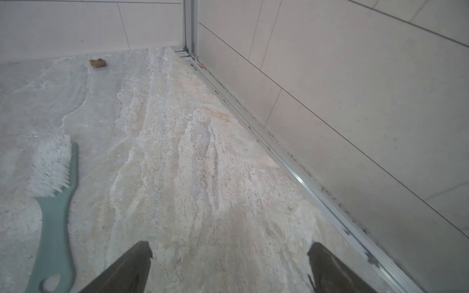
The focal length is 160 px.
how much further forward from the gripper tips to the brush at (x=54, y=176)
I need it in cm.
9.4
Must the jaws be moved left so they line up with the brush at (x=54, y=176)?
yes
